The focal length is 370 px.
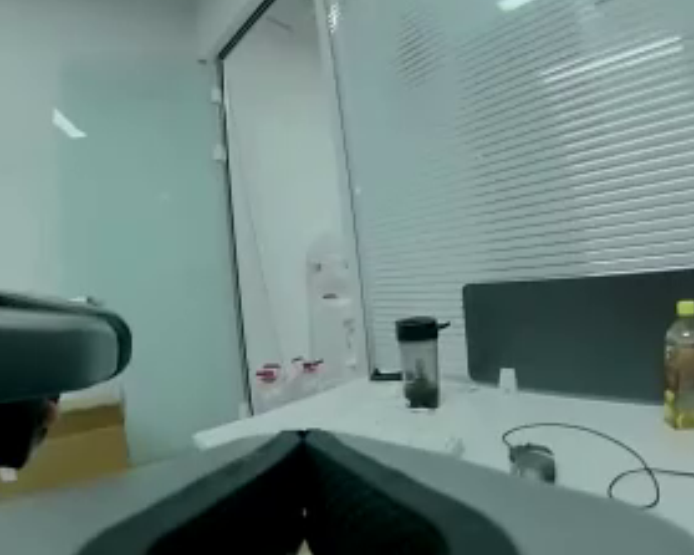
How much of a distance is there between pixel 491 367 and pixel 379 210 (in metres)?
0.546

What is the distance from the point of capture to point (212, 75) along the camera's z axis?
189.3cm

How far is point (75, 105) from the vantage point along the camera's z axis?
4.786 feet

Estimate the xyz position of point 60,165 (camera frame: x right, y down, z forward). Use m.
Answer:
(-1.356, -0.523, 1.427)

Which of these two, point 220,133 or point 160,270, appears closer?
point 160,270

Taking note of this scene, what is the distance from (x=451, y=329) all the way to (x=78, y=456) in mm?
1384

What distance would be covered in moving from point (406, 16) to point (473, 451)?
1.120 meters

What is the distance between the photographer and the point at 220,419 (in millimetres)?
1836

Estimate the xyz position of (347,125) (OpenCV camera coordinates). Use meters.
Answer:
(0.007, -0.502, 1.182)

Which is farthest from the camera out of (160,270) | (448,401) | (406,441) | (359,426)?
(160,270)

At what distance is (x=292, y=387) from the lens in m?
2.263

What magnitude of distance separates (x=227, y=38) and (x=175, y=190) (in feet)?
2.928

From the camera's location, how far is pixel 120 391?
1388 mm

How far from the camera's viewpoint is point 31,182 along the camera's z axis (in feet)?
4.425

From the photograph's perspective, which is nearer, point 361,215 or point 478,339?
point 478,339

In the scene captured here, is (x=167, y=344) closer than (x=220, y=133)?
Yes

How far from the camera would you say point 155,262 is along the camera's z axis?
1.691 m

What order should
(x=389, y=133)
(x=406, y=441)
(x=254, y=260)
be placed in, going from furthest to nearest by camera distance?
(x=254, y=260) > (x=389, y=133) > (x=406, y=441)

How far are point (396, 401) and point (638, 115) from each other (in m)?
0.796

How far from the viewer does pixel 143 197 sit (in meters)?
1.661

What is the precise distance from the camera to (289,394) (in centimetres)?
221.5

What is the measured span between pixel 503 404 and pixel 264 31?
2677 mm

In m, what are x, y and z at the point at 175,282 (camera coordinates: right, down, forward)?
(-0.854, 0.033, 1.747)
